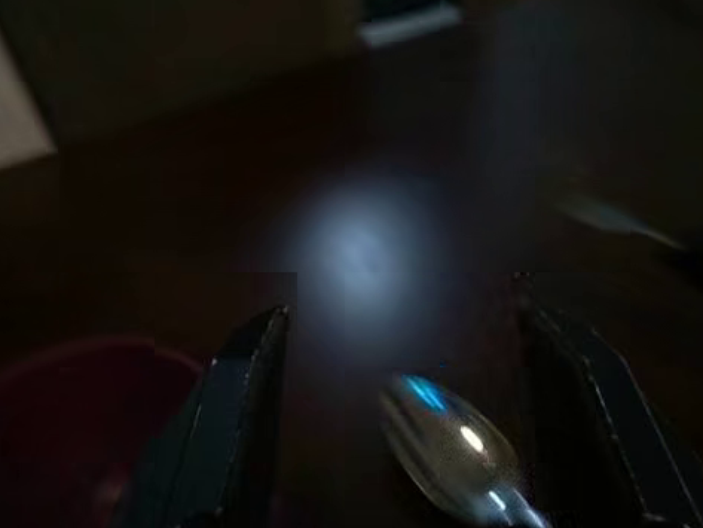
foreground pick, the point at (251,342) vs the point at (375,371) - the point at (251,342)
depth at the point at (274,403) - 9.4 cm
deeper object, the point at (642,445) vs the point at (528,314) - the point at (528,314)
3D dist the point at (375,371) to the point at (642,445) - 21.1 cm
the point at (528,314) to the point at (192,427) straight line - 5.7 cm
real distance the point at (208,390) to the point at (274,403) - 1.5 cm
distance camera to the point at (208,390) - 8.3 cm
